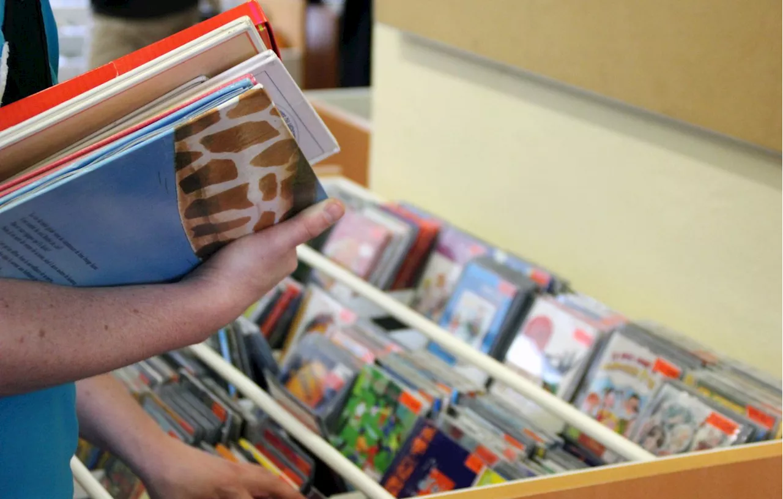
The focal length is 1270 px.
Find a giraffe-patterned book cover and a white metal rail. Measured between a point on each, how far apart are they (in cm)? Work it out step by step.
Giraffe-patterned book cover: pixel (239, 171), depth ≈ 126.4 cm
White metal rail: pixel (475, 358), depth ≈ 177.6 cm
Difference across the image ≈ 35.4 cm
Depth difference = 177.6 - 126.4 = 51.2 cm
Distance = √(difference across the image² + depth difference²) = √(35.4² + 51.2²) = 62.2 cm
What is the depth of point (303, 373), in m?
1.908
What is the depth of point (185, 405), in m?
1.818
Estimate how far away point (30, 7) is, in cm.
127.2
